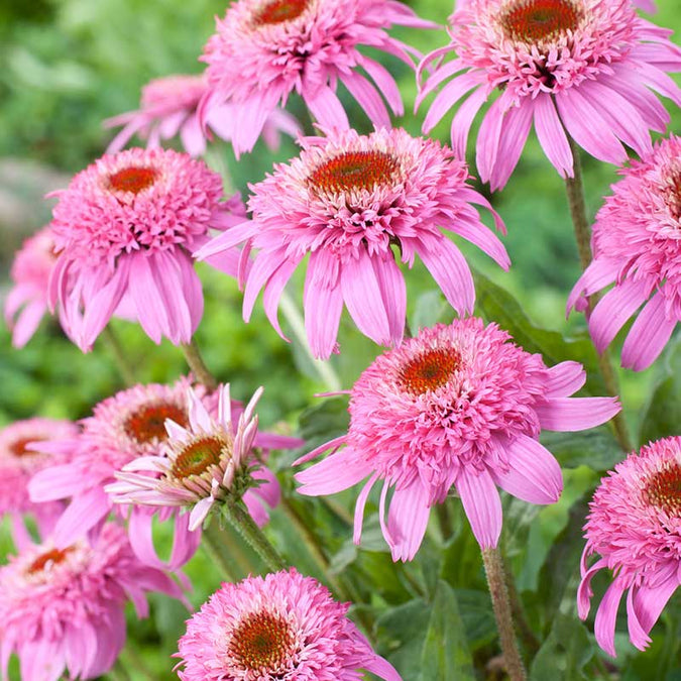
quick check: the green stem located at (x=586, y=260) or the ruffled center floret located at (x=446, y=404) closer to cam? The closer one is the ruffled center floret.
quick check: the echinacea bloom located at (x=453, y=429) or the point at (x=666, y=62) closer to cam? The closer one is the echinacea bloom located at (x=453, y=429).
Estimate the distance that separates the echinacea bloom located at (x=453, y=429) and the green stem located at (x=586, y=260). Approximately 9.9 cm.
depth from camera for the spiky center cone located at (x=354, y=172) Depth: 42.0 cm.
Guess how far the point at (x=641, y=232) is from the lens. The depth is 42.1 cm.
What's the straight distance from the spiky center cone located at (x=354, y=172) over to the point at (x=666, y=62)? The distance is about 9.9 cm.
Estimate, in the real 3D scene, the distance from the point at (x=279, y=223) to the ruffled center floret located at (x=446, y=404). Around 6.5 cm, point to point.
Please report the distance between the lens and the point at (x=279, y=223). Looks like 41.9 cm.
